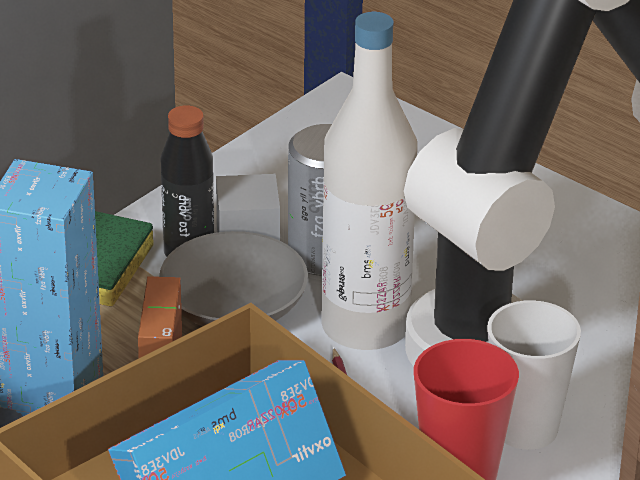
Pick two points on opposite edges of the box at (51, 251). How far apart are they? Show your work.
Real size ≈ 19.6 cm
Opposite edges: (51, 165), (51, 401)
Apparent size = 401 - 165 = 236 px
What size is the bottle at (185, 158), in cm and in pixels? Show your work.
Real size ≈ 12.3 cm
Opposite edges: (184, 106), (189, 240)
Apparent size = sqrt((189 - 184)^2 + (240 - 106)^2) = 134 px
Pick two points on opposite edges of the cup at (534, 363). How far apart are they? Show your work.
Real size ≈ 11.9 cm
Opposite edges: (534, 301), (534, 448)
Apparent size = 448 - 301 = 147 px
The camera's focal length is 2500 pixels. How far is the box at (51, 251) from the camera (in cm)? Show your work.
Depth = focal length * real size / apparent size = 2500 * 19.6 / 236 = 207.6 cm
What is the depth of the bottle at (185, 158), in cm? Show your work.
Depth = focal length * real size / apparent size = 2500 * 12.3 / 134 = 229.5 cm
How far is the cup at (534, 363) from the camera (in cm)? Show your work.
Depth = focal length * real size / apparent size = 2500 * 11.9 / 147 = 202.4 cm
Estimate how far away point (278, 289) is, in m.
2.16
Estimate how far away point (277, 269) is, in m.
2.17
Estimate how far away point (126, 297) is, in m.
2.17
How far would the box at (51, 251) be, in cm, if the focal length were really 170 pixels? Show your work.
Depth = focal length * real size / apparent size = 170 * 19.6 / 236 = 14.1 cm
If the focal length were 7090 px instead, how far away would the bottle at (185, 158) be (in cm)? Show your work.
Depth = focal length * real size / apparent size = 7090 * 12.3 / 134 = 650.8 cm
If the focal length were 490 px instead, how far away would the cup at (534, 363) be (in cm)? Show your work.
Depth = focal length * real size / apparent size = 490 * 11.9 / 147 = 39.7 cm
